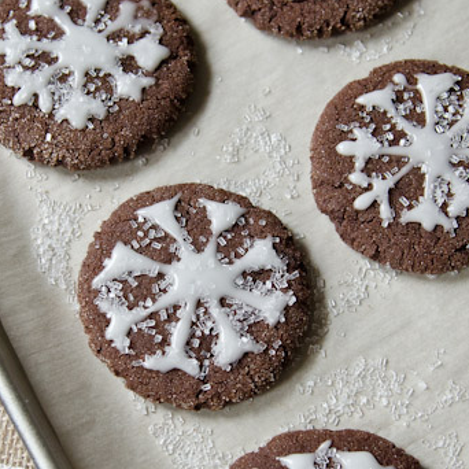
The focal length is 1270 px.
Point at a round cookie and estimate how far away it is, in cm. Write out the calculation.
Pixel: (194, 296)
Edges: (89, 250), (301, 340)
Size in the image = sqrt((301 - 89)^2 + (340 - 250)^2) = 230 px
Actual size ≈ 6.9 cm
Depth = focal length * actual size / size in the image = 1270 * 6.9 / 230 = 38.1 cm
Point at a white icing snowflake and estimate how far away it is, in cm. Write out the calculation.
Pixel: (195, 291)
Edges: (98, 296), (287, 285)
Size in the image = sqrt((287 - 98)^2 + (296 - 285)^2) = 189 px
Actual size ≈ 5.7 cm
Depth = focal length * actual size / size in the image = 1270 * 5.7 / 189 = 38.3 cm
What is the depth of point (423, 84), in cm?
39.7
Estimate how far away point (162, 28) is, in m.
0.404
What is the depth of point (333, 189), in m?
0.392
